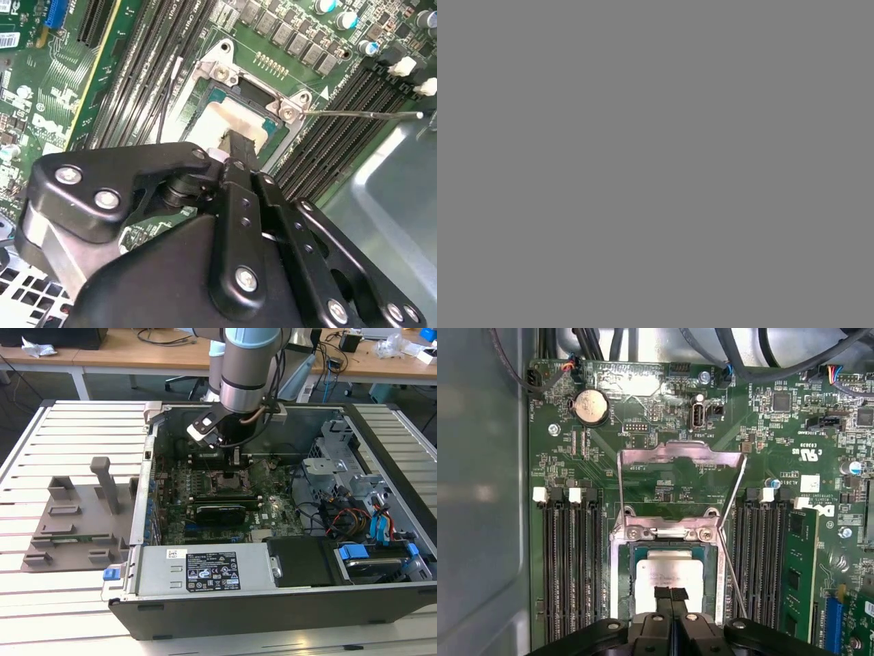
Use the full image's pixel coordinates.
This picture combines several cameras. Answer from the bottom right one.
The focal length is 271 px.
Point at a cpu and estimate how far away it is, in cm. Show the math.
Location: (666, 570)
Edge pixels: (634, 582), (702, 580)
Size in the image = √((702 - 634)² + (582 - 580)²) = 68 px
Real size ≈ 4.4 cm
Depth = focal length × real size / size in the image = 271 × 4.4 / 68 = 17.5 cm
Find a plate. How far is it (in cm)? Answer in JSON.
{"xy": [672, 453], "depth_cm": 17.3}
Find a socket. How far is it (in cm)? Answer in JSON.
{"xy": [618, 561], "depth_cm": 17.8}
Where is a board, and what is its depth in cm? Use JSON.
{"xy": [662, 404], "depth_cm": 17.5}
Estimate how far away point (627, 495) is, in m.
0.18
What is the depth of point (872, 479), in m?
0.18
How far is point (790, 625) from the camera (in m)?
0.17
